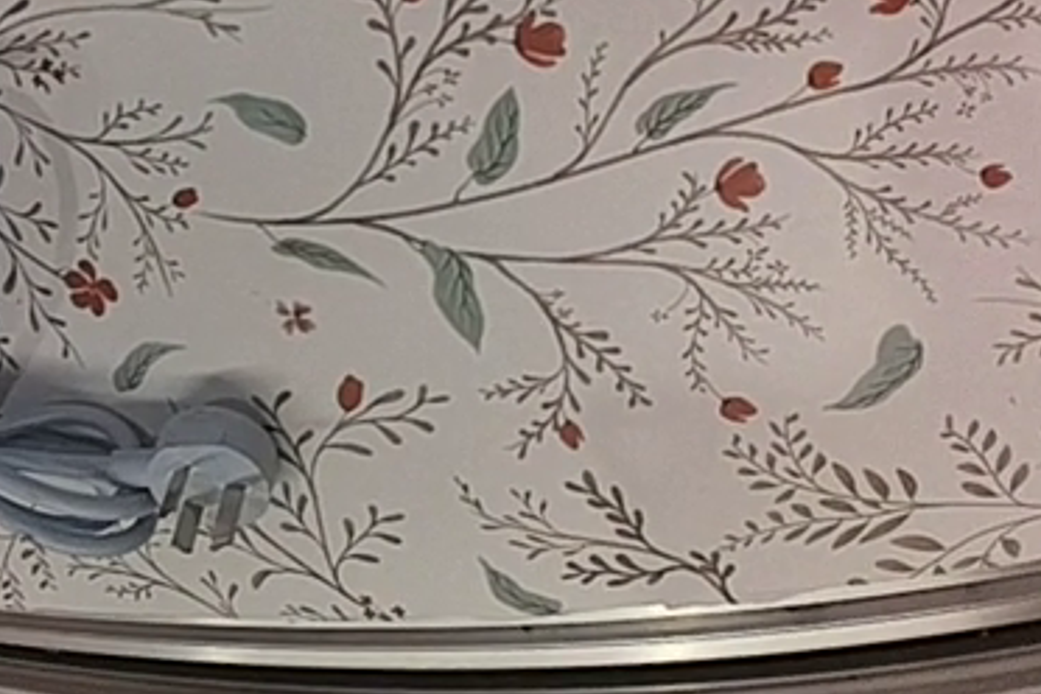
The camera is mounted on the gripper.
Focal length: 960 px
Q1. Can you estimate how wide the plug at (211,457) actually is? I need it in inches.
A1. 1.4 inches

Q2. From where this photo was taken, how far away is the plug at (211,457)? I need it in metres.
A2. 0.259 metres

